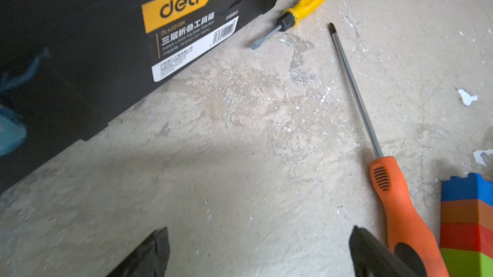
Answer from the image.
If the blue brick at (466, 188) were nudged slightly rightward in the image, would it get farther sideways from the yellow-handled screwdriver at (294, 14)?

Yes

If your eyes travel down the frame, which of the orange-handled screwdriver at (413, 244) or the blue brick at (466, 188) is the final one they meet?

The orange-handled screwdriver

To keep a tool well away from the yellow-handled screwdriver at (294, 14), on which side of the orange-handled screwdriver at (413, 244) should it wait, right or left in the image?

Right

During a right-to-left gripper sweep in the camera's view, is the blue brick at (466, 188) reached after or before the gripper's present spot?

Before

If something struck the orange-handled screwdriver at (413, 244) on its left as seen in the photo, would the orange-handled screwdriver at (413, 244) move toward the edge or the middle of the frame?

The edge

